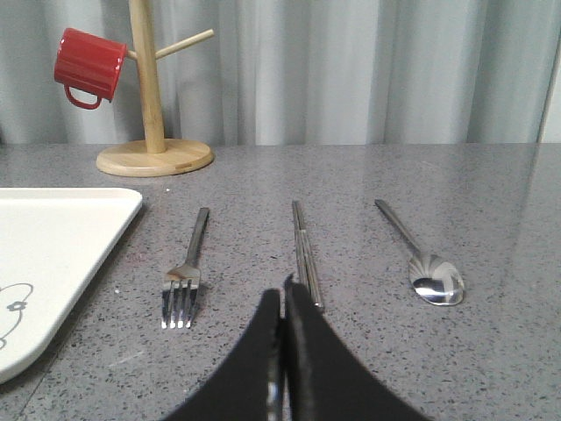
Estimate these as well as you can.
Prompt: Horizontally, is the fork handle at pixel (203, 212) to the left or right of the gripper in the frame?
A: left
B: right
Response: A: left

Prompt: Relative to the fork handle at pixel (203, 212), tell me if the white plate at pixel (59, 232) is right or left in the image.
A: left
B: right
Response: A: left

